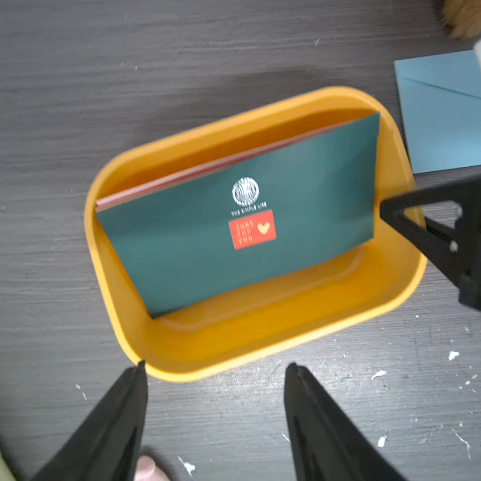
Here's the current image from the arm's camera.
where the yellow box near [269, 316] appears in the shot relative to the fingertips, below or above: above
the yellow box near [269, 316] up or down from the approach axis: down
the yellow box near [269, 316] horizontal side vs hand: right
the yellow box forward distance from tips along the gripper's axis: 4.5 in
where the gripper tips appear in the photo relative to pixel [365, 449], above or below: above
